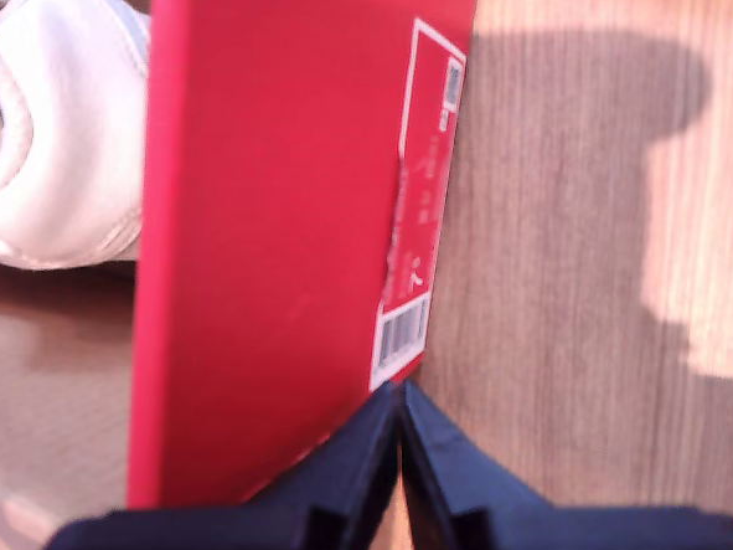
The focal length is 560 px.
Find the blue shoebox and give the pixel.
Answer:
Not in view.
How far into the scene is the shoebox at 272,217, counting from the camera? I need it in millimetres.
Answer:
84 millimeters.
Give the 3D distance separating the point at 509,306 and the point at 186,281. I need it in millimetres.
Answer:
116 millimeters.
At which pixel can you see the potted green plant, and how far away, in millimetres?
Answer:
Not in this picture.
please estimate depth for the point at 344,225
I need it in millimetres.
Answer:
104 millimeters.
